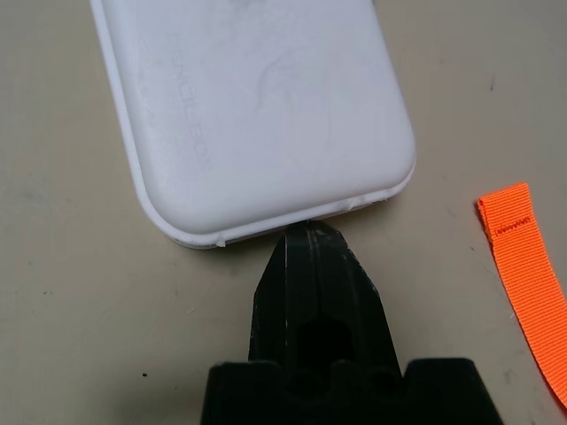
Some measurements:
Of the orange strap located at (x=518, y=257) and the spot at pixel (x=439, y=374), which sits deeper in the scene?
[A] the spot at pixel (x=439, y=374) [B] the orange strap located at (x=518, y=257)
[B]
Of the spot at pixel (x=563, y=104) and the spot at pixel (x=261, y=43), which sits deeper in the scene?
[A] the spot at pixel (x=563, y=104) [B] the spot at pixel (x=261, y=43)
[A]
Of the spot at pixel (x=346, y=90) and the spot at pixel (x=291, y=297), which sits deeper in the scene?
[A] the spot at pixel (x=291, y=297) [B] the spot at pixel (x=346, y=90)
[B]
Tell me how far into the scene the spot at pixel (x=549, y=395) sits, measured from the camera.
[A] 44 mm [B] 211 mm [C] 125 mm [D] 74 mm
[C]
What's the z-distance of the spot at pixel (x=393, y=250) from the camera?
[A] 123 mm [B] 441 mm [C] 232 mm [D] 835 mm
[A]
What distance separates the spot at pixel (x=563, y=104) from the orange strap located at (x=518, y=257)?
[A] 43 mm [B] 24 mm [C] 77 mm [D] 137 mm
[C]
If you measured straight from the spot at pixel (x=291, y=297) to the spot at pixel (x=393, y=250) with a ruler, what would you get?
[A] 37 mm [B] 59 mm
[B]
